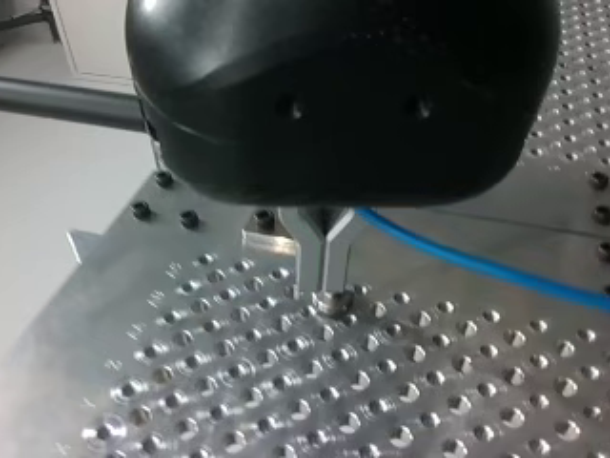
Query: What's the camera depth reading for the spot at pixel column 601, row 323? Give it in centimetres. Leave out the unit.
Result: 26.4
Query: What's the camera depth reading for the spot at pixel column 572, row 41? Give it in centimetres. Leave out the unit.
Result: 47.8
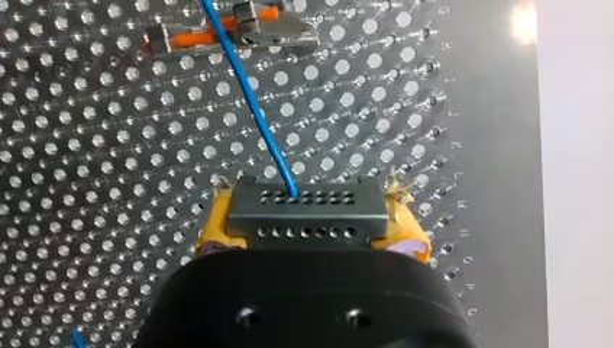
Query: What's the camera depth reading for the grey connector at column 304, row 210? Give it in centimetres. Leave out the unit.
Result: 11.9
Query: What's the camera depth reading for the spot at pixel column 507, row 213? Give it in centimetres. Leave out the unit.
Result: 28.5
